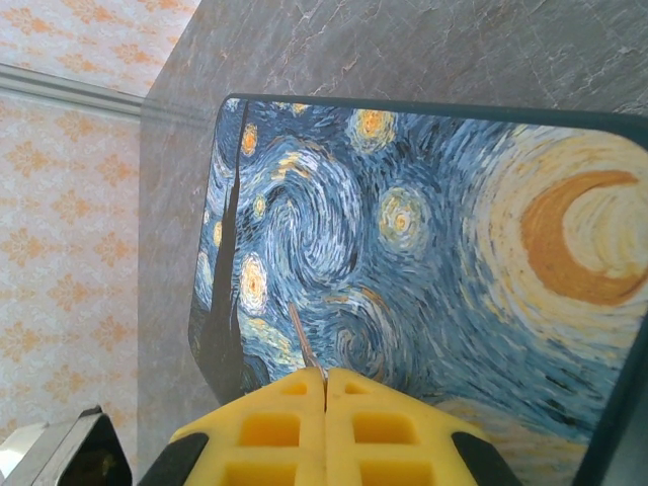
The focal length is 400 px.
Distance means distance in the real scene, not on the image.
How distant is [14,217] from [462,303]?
2.418ft

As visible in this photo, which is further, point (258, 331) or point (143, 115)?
point (143, 115)

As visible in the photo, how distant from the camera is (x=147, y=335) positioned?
580mm

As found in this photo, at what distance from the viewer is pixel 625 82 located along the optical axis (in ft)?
0.389

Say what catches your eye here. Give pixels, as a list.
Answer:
- thin ring (305, 344)

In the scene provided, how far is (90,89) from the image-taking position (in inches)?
26.09

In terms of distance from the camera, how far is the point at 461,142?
81 mm

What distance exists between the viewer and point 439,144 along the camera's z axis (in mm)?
85

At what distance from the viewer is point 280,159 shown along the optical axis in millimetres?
133

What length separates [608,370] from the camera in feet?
0.199

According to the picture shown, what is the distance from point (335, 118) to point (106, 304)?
0.685m

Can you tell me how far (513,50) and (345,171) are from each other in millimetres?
92

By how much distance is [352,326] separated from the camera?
0.104m

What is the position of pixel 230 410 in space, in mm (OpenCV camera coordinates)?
(-18, 31, 72)

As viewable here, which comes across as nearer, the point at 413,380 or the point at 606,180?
the point at 606,180

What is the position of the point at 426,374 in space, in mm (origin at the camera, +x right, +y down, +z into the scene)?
(21, 29, 86)

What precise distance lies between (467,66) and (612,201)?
4.80 inches

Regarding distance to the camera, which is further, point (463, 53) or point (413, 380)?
point (463, 53)
